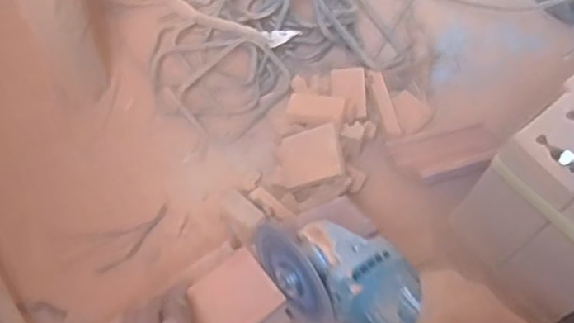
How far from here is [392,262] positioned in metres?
0.523

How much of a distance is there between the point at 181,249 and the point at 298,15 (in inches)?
12.51

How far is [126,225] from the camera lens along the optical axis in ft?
2.274

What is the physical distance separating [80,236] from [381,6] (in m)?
0.485

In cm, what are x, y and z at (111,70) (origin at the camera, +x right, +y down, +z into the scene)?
(-22.3, -11.6, 80.2)

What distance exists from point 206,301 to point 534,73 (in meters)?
0.521

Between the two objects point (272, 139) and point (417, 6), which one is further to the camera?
point (417, 6)

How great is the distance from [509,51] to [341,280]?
17.77 inches

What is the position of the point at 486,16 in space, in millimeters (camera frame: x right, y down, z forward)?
(254, -186, 813)

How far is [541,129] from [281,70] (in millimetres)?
334

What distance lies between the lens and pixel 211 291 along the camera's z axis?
0.573 metres

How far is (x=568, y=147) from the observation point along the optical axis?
1.635 ft

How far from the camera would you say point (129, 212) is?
2.298 feet

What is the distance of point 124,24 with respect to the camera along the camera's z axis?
829mm

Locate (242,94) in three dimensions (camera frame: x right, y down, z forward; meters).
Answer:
(-0.055, -0.082, 0.779)

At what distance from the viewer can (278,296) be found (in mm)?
590

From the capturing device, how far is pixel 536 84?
2.706 feet

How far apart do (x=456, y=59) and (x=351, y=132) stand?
0.202 metres

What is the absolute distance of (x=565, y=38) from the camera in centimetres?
83.5
